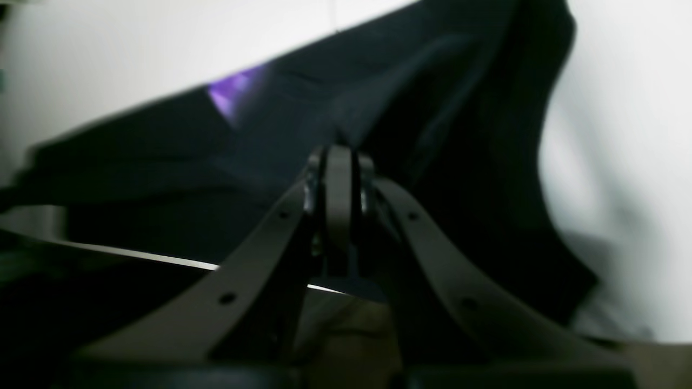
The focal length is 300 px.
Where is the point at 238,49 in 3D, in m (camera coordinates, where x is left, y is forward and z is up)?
(0.100, 0.273, 0.134)

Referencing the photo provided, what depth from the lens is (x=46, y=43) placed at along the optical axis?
44.9 cm

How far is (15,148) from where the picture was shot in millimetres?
587

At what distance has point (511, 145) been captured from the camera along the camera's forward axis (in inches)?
6.72

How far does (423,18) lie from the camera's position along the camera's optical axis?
19.4 cm

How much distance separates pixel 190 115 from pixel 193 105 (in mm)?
11

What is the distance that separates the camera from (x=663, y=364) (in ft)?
0.532

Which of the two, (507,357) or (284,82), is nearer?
(507,357)

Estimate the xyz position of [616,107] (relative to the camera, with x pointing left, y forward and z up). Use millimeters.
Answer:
(-146, 158, 47)

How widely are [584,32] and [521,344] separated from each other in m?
0.188

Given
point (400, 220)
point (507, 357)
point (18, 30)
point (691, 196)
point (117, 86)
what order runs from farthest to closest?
1. point (18, 30)
2. point (117, 86)
3. point (691, 196)
4. point (400, 220)
5. point (507, 357)

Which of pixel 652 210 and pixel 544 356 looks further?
pixel 652 210

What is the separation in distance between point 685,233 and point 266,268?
0.214 m

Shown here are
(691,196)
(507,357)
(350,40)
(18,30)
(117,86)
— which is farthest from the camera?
(18,30)

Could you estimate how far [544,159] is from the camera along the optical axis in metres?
0.172

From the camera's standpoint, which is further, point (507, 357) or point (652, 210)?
point (652, 210)

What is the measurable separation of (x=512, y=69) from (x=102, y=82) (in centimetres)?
47.8

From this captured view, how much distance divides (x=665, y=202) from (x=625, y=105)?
0.056 m

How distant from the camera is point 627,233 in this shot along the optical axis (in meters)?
0.163

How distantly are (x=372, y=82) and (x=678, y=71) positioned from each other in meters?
0.160

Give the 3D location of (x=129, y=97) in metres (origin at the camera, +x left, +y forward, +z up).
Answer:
(0.269, 0.364, 0.121)

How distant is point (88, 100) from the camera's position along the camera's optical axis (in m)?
0.413

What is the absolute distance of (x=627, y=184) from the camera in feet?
0.526
